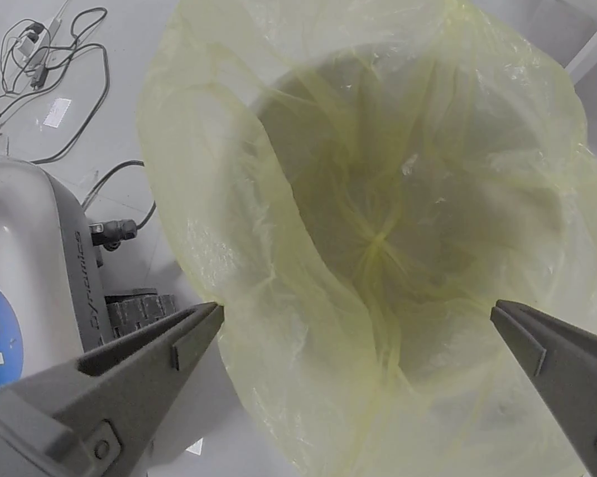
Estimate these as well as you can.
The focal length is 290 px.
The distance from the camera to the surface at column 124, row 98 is 0.500 m.
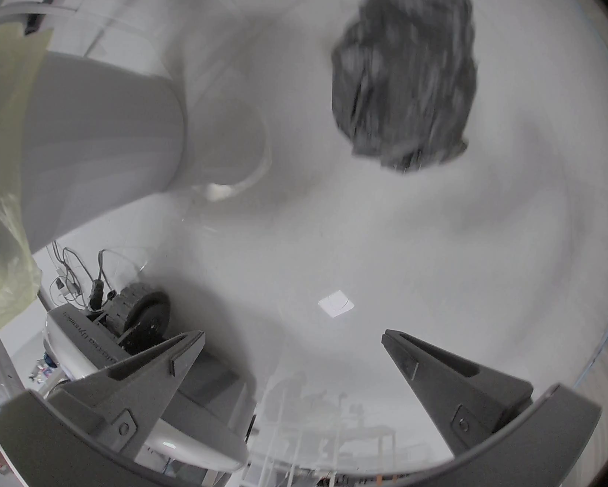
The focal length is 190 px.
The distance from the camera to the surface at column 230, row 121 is 0.181 m.
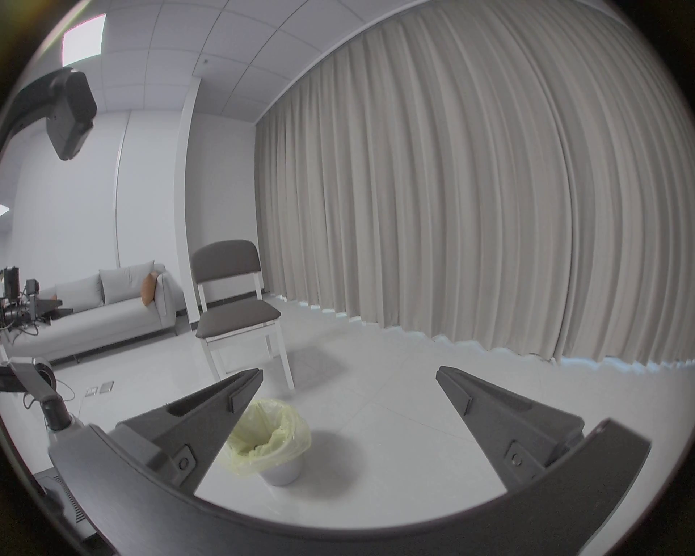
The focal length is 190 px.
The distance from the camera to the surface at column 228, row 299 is 2.566 m.
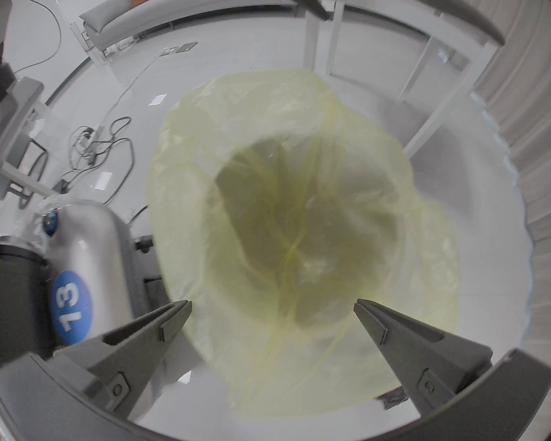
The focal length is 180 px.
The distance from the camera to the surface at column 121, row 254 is 0.218 m.
